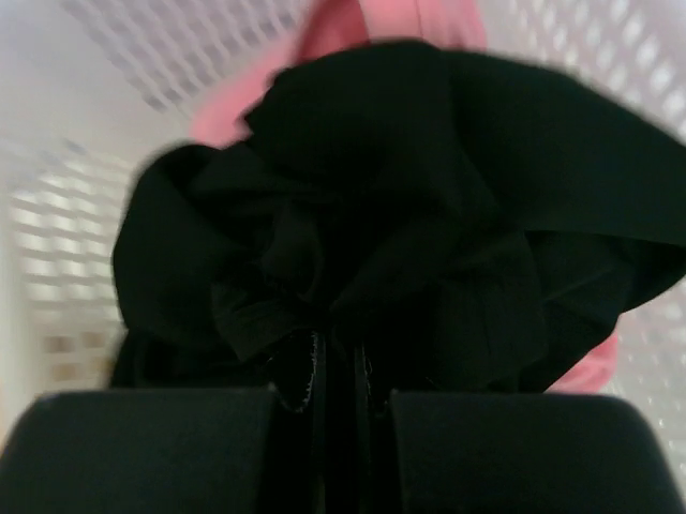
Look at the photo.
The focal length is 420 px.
Q: Identify whichever of the white basket seen at (64, 215) and pixel (643, 160) lies farther from the camera. Use a full sentence.
A: For the white basket seen at (64, 215) versus pixel (643, 160), the deeper object is the white basket seen at (64, 215).
Q: How far back is pixel (110, 344) relative to pixel (217, 332), as seen by the camera? Use a full sentence.
A: The front-to-back separation from pixel (217, 332) back to pixel (110, 344) is 0.052 metres.
Q: distance from pixel (181, 252) to the white basket seen at (64, 215)? Use a full sentence.
A: A string stretched from pixel (181, 252) to the white basket seen at (64, 215) would measure 0.095 metres.
Q: Compute the depth of pixel (181, 252) in camera coordinates. Use a full sentence.
A: Pixel (181, 252) has a depth from the camera of 0.114 metres.
Q: Distance of pixel (242, 346) from the lens? Use a full sentence.
A: In this image, the depth of pixel (242, 346) is roughly 0.103 metres.
Q: Please tell me the depth of pixel (516, 153) as seen from the camera. Use a full sentence.
A: The distance from the camera to pixel (516, 153) is 0.095 metres.
Q: Camera distance of pixel (626, 131)? Use a full sentence.
A: Relative to the camera, pixel (626, 131) sits at a depth of 0.097 metres.
